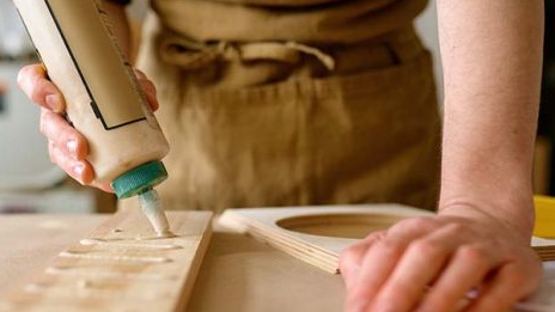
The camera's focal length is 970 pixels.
### Say which is nearer to the lens: the bottle cap at (140, 179) or the pine board at (101, 295).
the pine board

### Give me a length estimate for the bottle cap at (140, 179).
0.042 m

